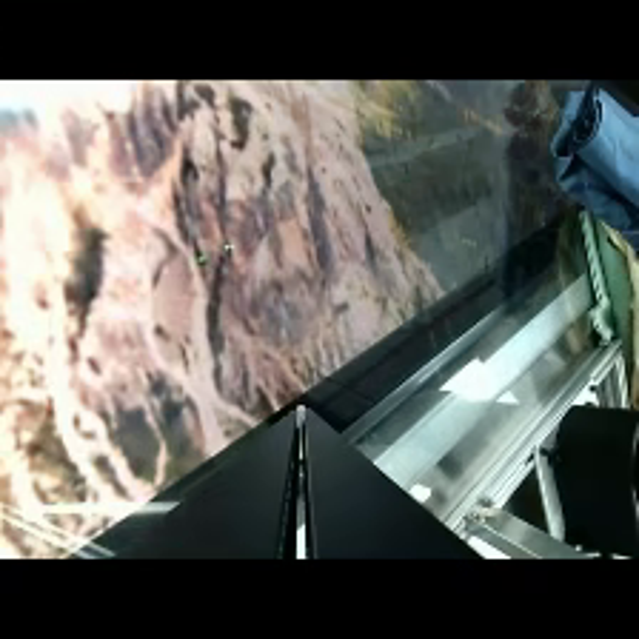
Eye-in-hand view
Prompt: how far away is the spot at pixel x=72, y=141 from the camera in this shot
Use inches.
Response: Close to 12.6 in.

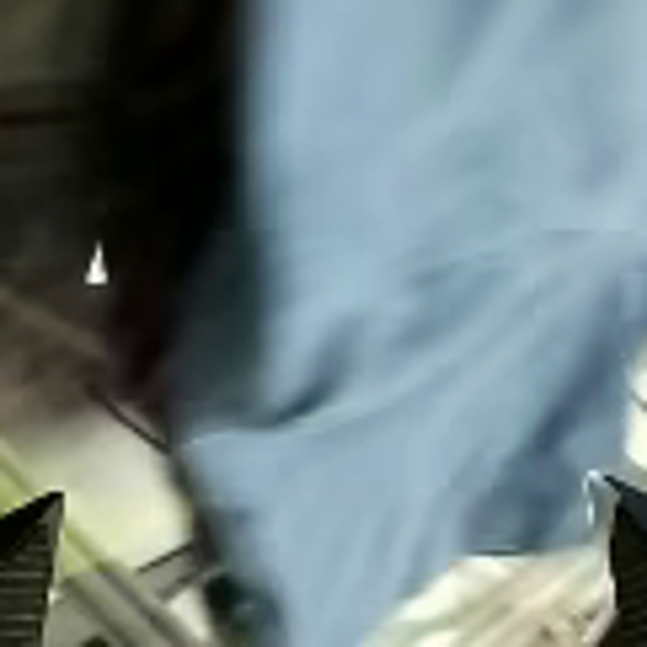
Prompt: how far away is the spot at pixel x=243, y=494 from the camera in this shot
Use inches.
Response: Close to 11.2 in.

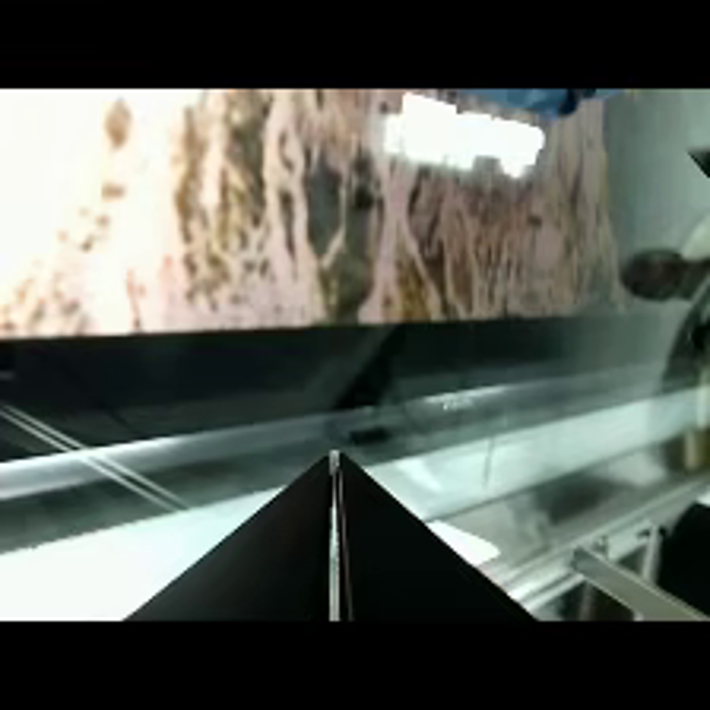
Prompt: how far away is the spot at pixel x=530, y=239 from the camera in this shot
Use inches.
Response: Close to 17.3 in.

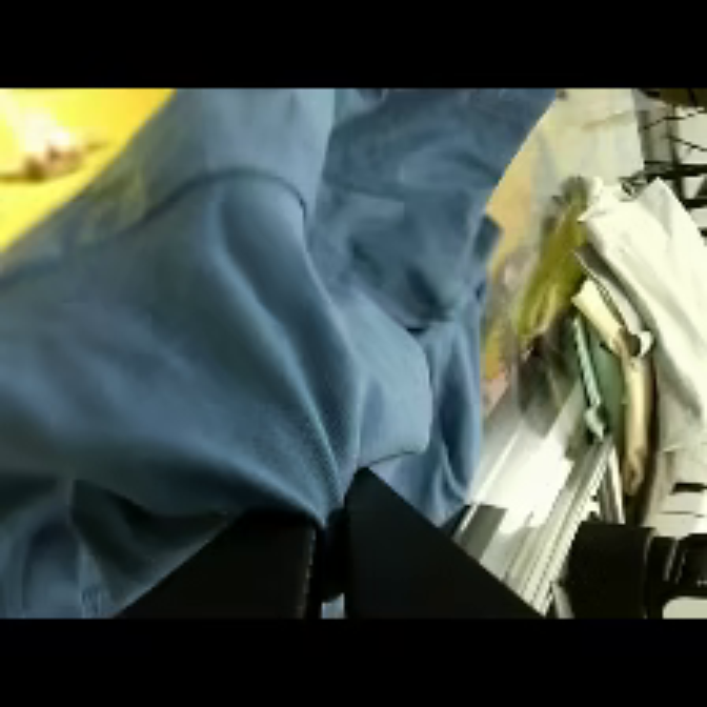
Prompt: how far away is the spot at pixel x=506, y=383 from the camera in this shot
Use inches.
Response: Close to 28.2 in.

